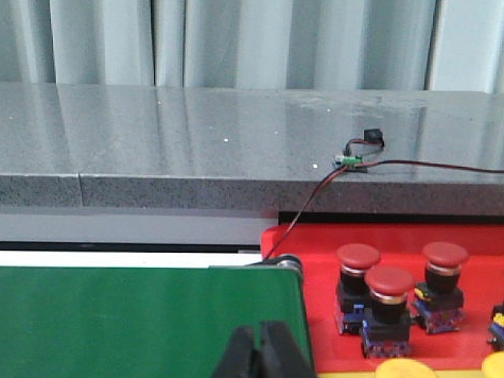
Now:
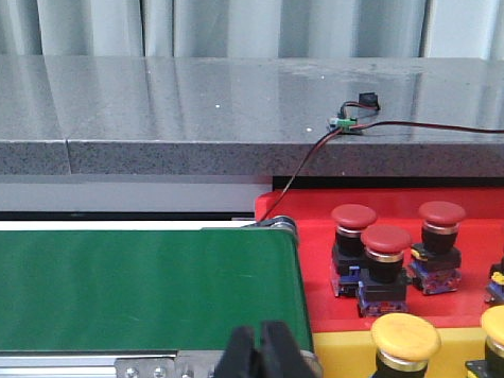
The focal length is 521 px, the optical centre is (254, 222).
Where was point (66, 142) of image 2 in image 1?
[78, 177]
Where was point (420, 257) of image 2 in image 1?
[423, 297]
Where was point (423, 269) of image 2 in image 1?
[427, 308]
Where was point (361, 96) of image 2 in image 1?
[366, 132]
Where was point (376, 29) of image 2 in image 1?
[381, 61]
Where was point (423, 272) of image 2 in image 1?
[427, 311]
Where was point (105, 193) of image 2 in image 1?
[115, 225]
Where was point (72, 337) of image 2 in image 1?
[83, 377]
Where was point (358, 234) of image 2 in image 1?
[362, 274]
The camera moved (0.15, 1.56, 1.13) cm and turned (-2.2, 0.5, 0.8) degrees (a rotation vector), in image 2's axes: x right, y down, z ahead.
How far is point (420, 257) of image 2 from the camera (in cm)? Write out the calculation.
Same point in image 1: (423, 297)
Lens distortion: small
With the camera's turn undone = (423, 297) rotated by (2.2, -0.5, -0.8) degrees = (418, 274)
Parallax in y = 274 − 257 = 17 px
Pixels from centre = 274 − 222 = 52 px
Depth = (focal length × move down − pixels from centre × move ahead) ÷ parallax = (521 × 1.56 − 52 × 1.13) ÷ 17 = (812.76 − 58.76) ÷ 17 = 754 ÷ 17 = 44.4 cm
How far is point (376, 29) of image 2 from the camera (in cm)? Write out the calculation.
Same point in image 1: (381, 61)
Lens distortion: small
With the camera's turn undone = (381, 61) rotated by (2.2, -0.5, -0.8) degrees = (375, 37)
Parallax in y = 37 − 29 = 8 px, too small to triangulate
Estimated depth ≈ 119.0 cm
